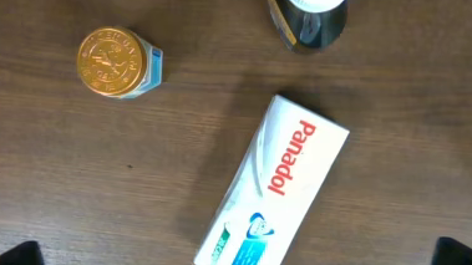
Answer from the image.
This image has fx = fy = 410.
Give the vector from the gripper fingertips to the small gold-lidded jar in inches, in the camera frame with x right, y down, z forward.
[-2.7, -2.6, 5.2]
